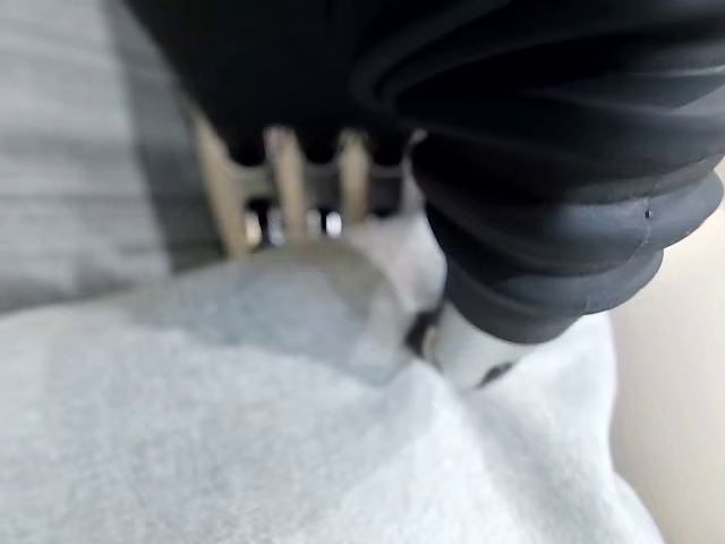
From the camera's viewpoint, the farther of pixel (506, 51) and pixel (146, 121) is pixel (146, 121).
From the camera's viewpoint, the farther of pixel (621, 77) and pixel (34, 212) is pixel (34, 212).
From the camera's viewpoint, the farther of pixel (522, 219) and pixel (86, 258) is pixel (86, 258).
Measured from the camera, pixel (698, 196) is 3 inches away.
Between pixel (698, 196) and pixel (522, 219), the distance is 2 inches.
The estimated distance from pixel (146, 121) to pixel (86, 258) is 7 inches.
